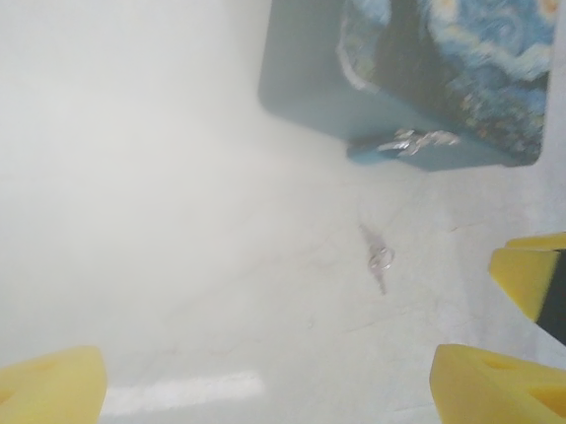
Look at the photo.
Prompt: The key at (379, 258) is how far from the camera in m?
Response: Approximately 0.28 metres.

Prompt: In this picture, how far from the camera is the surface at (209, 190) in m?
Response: Approximately 0.21 metres.

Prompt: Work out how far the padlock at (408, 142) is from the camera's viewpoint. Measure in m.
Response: Approximately 0.23 metres.

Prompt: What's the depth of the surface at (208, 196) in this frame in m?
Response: Approximately 0.21 metres.

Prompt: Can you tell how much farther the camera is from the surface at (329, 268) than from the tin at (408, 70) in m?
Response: Approximately 0.07 metres.

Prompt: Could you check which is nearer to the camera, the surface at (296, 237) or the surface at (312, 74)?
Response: The surface at (312, 74).

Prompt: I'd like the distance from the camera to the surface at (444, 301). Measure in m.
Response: Approximately 0.32 metres.

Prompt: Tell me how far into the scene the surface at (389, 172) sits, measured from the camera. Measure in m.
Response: Approximately 0.29 metres.

